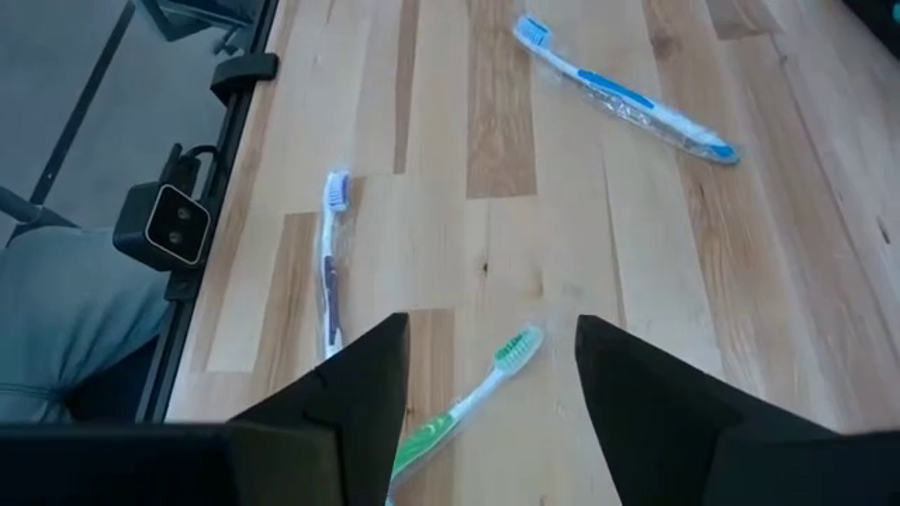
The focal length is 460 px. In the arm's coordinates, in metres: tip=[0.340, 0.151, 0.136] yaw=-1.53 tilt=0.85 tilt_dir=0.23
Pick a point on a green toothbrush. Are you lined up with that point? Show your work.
Green toothbrush: pixel (464, 405)
Where the gripper would land if lowered straight down: (529, 417)
Gap right in the image: about -0.034 m
Gap up in the image: about 0.005 m
Image right, in the arm's axes = (cos(yaw), sin(yaw)) = (cos(-1.53), sin(-1.53)) = (0.041, -0.999)
Image up, in the arm's axes = (-sin(yaw), cos(yaw)) = (0.999, 0.041)
Move = gap right * image right + gap up * image up = -0.034 * (0.041, -0.999) + 0.005 * (0.999, 0.041) = (0.004, 0.034) m
Target = tip + move = (0.340, 0.151) + (0.004, 0.034) = (0.344, 0.185) m
Distance to move = sqrt(0.004^2 + 0.034^2) = 0.034 m
Lined up (within 0.02 m)? 0.034 >= 0.02, so no
